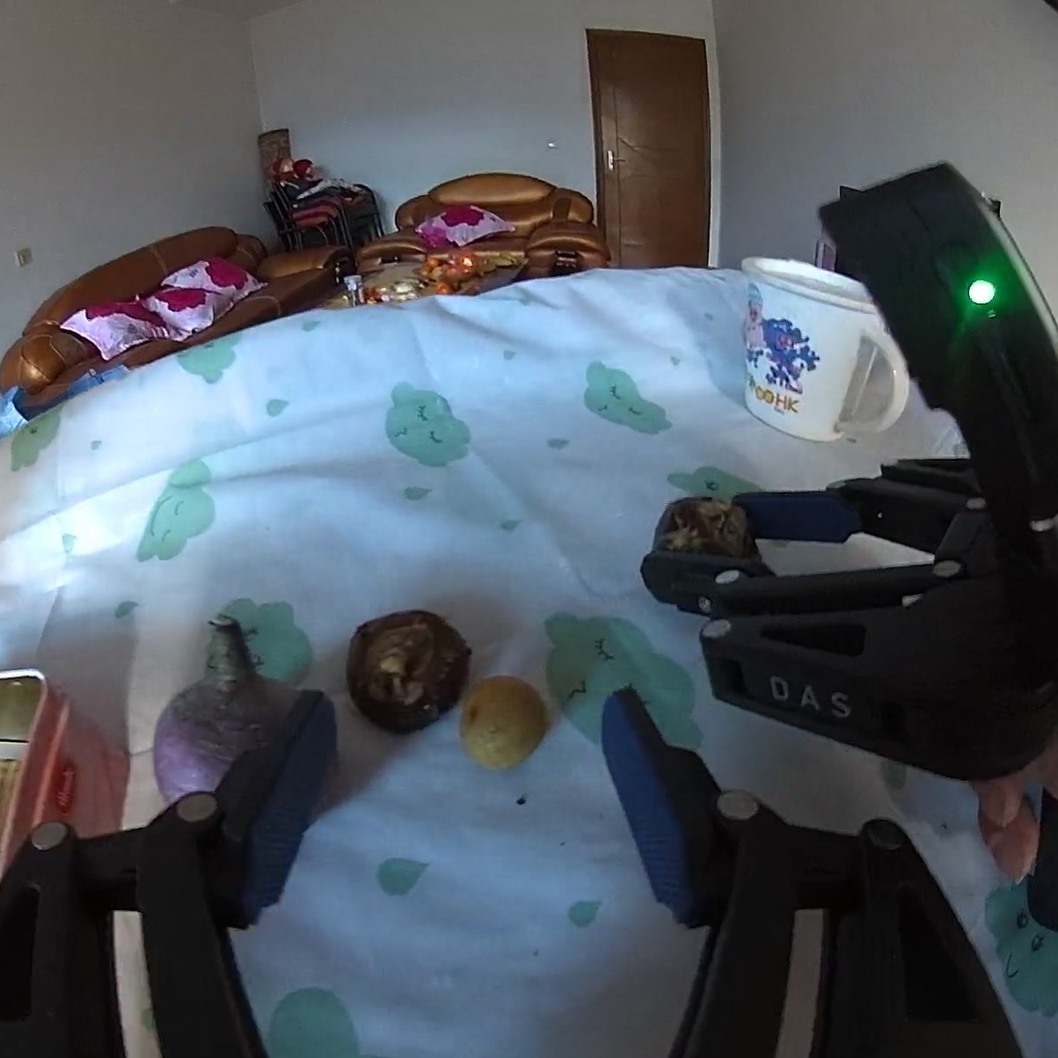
From the look of it, the small round golden-brown fruit @ column 504, row 714 is 14.2 centimeters from the camera.
The small round golden-brown fruit @ column 504, row 714 measures 2.5 centimeters across.
